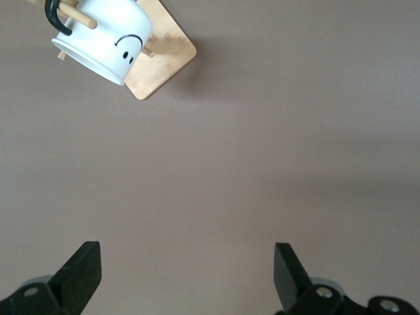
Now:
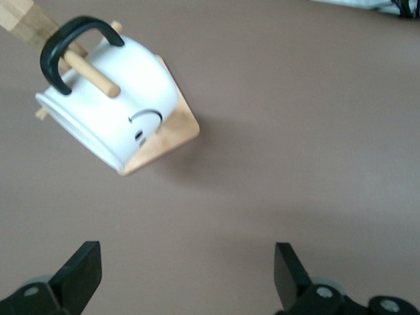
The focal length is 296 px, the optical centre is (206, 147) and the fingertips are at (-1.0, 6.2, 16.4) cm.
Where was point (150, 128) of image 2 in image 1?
[134, 49]
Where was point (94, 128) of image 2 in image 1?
[92, 54]
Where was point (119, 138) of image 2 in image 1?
[112, 59]
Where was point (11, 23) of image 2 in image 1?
out of view
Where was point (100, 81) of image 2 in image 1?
[83, 19]
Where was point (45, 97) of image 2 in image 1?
[57, 39]
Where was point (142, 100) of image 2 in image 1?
[121, 28]
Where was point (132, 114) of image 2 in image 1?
[116, 40]
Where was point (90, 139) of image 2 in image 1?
[96, 65]
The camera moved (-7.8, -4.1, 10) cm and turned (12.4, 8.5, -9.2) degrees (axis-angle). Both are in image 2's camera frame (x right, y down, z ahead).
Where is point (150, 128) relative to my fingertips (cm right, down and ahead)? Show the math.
Same point in image 1: (134, 49)
Lens distortion: small
With the camera's turn undone = (134, 49) rotated by (-12.4, -8.5, 9.2) degrees = (102, 100)
Shift in x = 102 - 150 = -48 px
Pixels from centre = 102 - 206 = -104 px
Depth = (focal length * move right - pixels from centre * move ahead) / shift = (296 * (-7.8) - (-104) * 10) / (-48) = (-2308.8 - (-1040)) / (-48) = -1268.8 / (-48) = 26.4 cm
Right of the camera = (x - centre x) * depth / focal length = (150 - 206) * 26.4 / 296 = -5.0 cm
Down from the camera = (y - centre y) * depth / focal length = (128 - 147) * 26.4 / 296 = -1.7 cm
From the fingertips = (right, down, depth) - fingertips = (-5.0, -1.7, 26.4) - (-1.0, 6.2, 16.4) = (-4.0, -7.9, 10.0) cm
Between the fingers? no
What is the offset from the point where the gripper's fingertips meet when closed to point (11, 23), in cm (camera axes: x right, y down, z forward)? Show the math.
Same point in image 1: out of view, so can't triangulate
Depth by eye ~ 18.5 cm
Right of the camera = (x - centre x) * depth / focal length = (11 - 206) * 18.5 / 296 = -12.2 cm
Down from the camera = (y - centre y) * depth / focal length = (23 - 147) * 18.5 / 296 = -7.8 cm
From the fingertips = (right, down, depth) - fingertips = (-12.2, -7.8, 18.5) - (-1.0, 6.2, 16.4) = (-11.2, -14.0, 2.1) cm
Between the fingers? no
